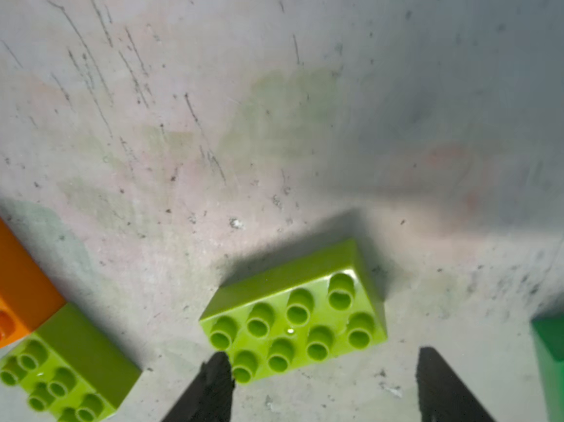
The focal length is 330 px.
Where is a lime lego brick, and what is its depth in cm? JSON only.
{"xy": [76, 376], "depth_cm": 14.3}
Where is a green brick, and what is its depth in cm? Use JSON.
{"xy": [300, 315], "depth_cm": 11.8}
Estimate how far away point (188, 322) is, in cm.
15.2
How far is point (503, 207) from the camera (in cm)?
11.7
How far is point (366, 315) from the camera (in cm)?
11.6
